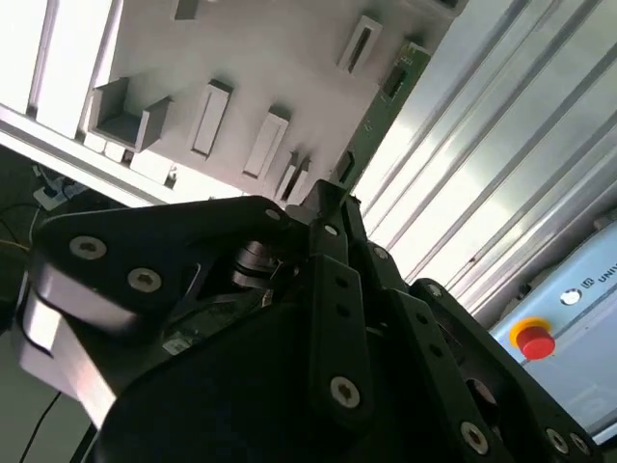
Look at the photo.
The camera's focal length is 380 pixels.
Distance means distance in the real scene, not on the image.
The distance from point <476, 63> to point <146, 98> is two hundred forty-eight millimetres.
The camera is separated from point <307, 144> by three hundred two millimetres.
The segment joining point <145, 138> and point <307, 144> has a length of one hundred twenty millimetres.
Along the camera's viewing axis, point <146, 98> is two hundred ninety millimetres out.
Point <595, 380> is at a depth of three hundred eighty-nine millimetres.
Point <260, 256> has a depth from the camera of one hundred ten millimetres.
